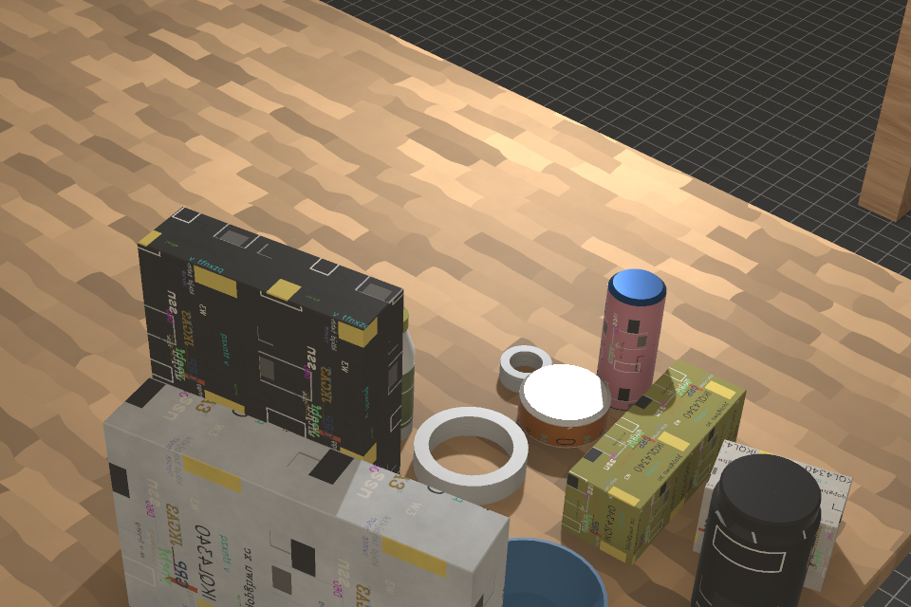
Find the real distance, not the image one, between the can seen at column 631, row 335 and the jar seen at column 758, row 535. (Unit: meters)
0.29 m
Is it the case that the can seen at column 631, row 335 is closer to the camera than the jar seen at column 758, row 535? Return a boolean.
false
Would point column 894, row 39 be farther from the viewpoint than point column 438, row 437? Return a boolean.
true
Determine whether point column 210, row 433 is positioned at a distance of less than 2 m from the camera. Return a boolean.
true
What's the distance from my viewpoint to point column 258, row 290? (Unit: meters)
1.10 m
